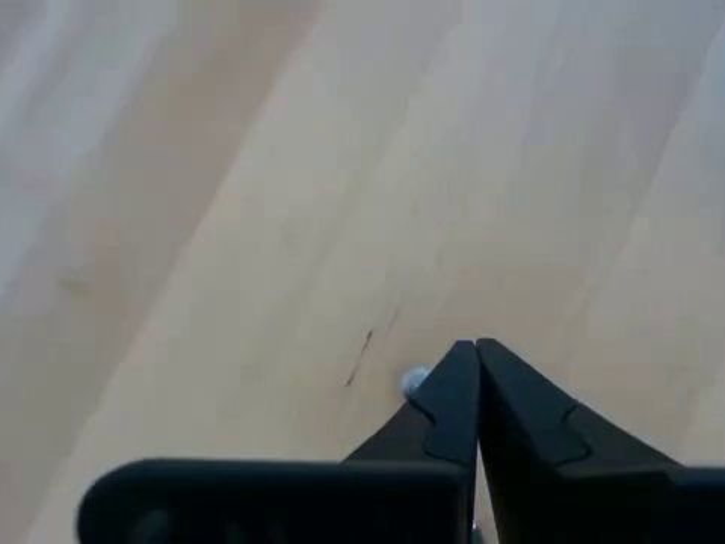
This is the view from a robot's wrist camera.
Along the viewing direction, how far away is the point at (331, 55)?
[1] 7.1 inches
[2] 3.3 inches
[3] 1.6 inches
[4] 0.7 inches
1
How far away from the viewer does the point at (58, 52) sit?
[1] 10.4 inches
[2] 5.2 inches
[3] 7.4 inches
3
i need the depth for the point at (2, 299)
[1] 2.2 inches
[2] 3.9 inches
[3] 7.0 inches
3
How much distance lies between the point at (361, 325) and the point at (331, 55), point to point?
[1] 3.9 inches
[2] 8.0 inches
1
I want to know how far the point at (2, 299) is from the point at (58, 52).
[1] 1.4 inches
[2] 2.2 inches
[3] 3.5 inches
3
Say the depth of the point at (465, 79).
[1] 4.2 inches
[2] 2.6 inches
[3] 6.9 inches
3
